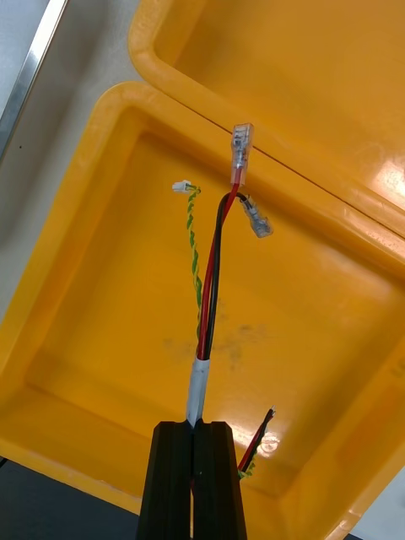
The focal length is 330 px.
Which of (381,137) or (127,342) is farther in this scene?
(127,342)

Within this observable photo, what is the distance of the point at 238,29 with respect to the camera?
250 mm

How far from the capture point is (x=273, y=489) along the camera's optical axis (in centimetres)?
35.8

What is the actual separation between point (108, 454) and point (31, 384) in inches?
3.97

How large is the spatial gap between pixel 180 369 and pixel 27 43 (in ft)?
0.98

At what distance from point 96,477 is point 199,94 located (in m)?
0.30

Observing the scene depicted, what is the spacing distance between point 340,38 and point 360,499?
0.38 m

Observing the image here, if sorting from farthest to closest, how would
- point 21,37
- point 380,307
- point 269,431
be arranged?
1. point 269,431
2. point 380,307
3. point 21,37

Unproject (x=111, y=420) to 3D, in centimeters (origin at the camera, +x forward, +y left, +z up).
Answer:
(33.6, 8.5, -15.3)

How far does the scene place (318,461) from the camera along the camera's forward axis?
34.0cm

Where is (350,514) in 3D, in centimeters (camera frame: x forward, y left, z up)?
(28.7, -13.5, -21.3)

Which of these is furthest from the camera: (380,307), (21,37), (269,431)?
(269,431)

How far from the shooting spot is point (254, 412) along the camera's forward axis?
1.097 feet

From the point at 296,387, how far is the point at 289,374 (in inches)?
0.67

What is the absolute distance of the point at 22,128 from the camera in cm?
27.0

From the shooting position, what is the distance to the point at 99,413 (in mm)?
334

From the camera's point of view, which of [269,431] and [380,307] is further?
[269,431]

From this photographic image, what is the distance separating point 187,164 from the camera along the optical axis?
0.28m

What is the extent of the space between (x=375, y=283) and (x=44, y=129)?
315mm

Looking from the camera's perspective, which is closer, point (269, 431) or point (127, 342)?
point (127, 342)

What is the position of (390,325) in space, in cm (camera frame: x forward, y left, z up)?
(31.1, -18.4, -5.2)

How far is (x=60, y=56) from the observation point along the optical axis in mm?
257

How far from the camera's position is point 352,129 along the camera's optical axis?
267 mm
